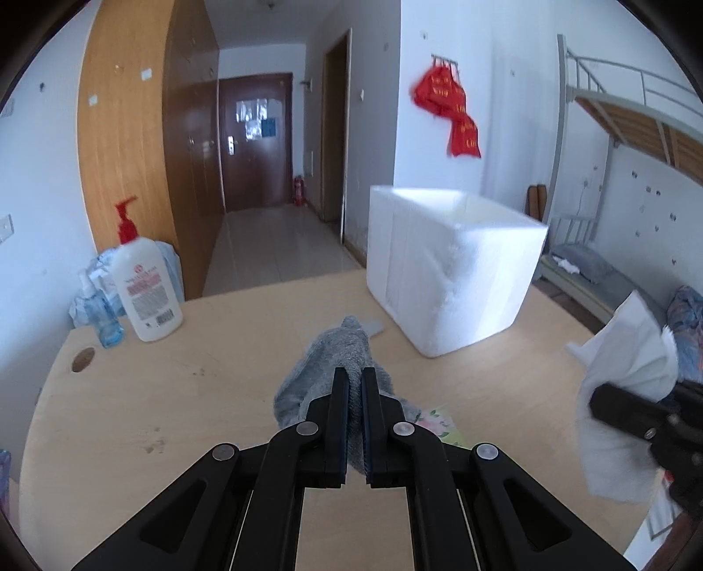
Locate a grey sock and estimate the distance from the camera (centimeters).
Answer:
(338, 355), 13.4 centimeters

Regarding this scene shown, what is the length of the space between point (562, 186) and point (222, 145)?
12.988 ft

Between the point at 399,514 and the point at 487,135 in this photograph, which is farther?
the point at 487,135

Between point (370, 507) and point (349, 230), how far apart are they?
2225 millimetres

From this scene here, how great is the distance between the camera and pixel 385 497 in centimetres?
17.9

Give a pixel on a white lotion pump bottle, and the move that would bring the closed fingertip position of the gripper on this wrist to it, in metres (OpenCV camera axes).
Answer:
[143,285], offset (-0.269, -0.060, 0.138)

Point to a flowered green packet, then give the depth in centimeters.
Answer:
(439,424), 22.9 centimeters

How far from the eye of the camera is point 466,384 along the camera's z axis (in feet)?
0.916

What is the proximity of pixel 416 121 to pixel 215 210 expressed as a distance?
7.781 feet

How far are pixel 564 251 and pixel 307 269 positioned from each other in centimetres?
182.7

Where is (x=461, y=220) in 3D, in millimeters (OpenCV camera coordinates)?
(170, -134, 387)

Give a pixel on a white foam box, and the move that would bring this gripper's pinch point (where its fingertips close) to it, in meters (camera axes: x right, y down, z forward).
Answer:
[448,268], offset (0.088, -0.069, 0.108)

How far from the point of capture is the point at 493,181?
5.400ft

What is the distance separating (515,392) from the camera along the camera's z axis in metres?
0.264

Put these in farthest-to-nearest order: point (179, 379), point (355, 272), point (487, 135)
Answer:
point (487, 135) > point (355, 272) > point (179, 379)

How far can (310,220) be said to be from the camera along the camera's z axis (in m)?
3.032

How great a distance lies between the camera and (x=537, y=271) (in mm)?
1310

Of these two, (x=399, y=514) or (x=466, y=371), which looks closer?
(x=399, y=514)

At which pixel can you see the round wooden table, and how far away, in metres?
(175, 395), 0.245 metres

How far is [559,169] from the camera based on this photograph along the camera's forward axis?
38.25 inches

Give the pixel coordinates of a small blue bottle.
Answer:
(103, 316)

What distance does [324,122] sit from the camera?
225.7 centimetres

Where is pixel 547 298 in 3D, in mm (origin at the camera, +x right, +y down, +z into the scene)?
(385, -13, 436)
